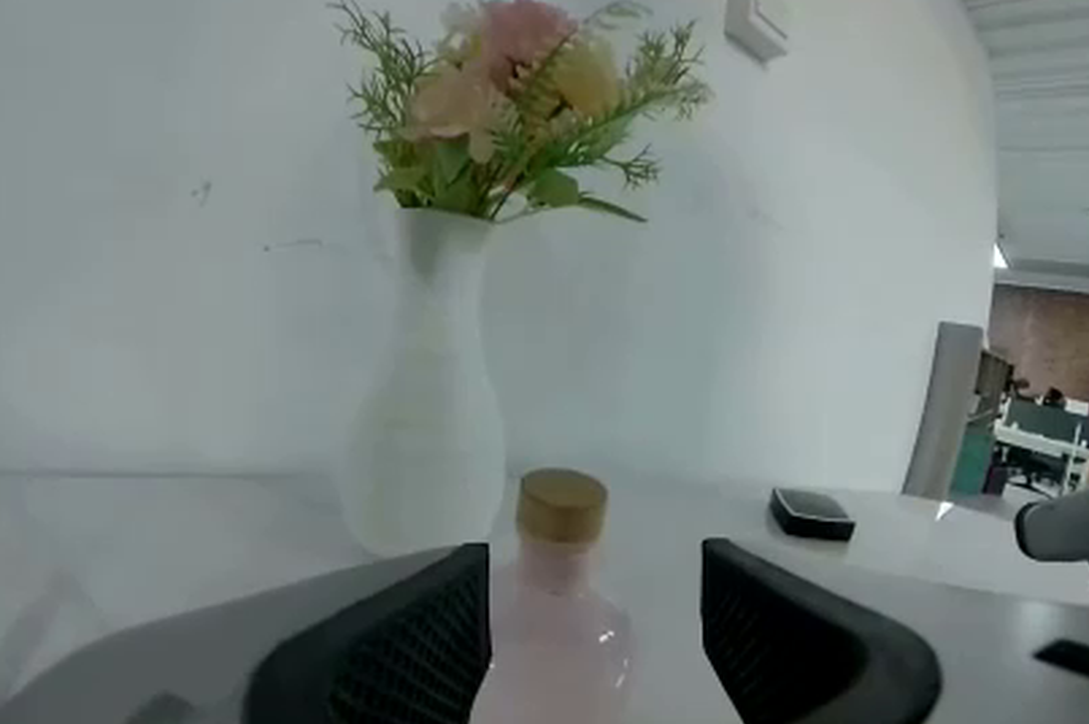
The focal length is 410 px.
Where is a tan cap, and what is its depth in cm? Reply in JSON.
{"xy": [563, 503], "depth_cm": 12.2}
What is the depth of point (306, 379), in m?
0.272
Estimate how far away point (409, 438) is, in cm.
19.7
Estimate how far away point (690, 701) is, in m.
0.144
